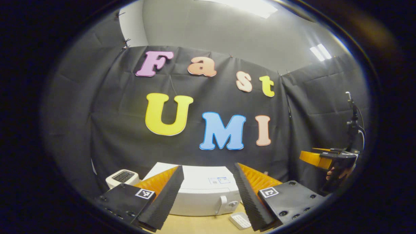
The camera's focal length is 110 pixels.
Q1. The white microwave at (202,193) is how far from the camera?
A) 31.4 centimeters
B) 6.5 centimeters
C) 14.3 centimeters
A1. A)

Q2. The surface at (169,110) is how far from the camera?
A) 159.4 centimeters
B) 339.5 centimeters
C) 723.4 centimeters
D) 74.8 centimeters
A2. D)

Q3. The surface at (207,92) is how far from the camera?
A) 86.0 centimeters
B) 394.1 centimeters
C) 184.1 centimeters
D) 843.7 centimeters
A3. A)

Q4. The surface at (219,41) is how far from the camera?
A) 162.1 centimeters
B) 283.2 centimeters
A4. A)

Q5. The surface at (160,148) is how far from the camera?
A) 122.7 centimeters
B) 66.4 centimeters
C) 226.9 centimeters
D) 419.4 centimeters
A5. B)

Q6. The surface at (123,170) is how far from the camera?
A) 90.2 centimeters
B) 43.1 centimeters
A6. B)

